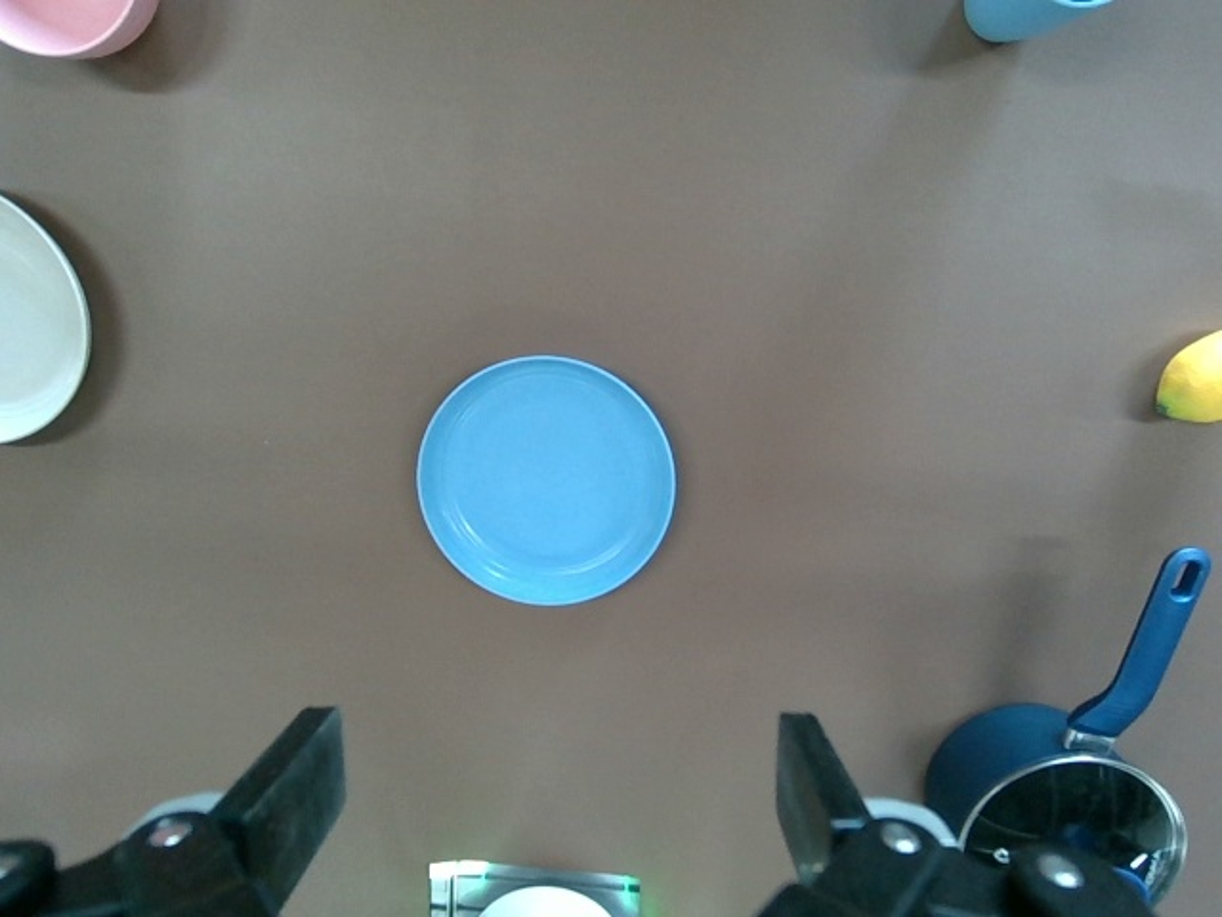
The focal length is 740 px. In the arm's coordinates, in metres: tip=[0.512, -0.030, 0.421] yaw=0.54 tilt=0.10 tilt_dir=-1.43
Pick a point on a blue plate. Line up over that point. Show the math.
Blue plate: pixel (545, 472)
Going straight down, the gripper lands at: (617, 425)
Gap right in the image ≈ -0.058 m
Gap up in the image ≈ -0.038 m
Image right, in the arm's axes = (cos(yaw), sin(yaw)) = (cos(0.54), sin(0.54)) = (0.858, 0.514)
Image up, in the arm's axes = (-sin(yaw), cos(yaw)) = (-0.514, 0.858)
Move = gap right * image right + gap up * image up = -0.058 * (0.858, 0.514) + (-0.038) * (-0.514, 0.858) = (-0.030, -0.062) m
Goal = tip + move = (0.512, -0.030) + (-0.030, -0.062) = (0.482, -0.092) m
Length of the move = sqrt((-0.030)^2 + (-0.062)^2) = 0.069 m
Lined up before moving (within 0.02 m)? 0.069 >= 0.02, so no
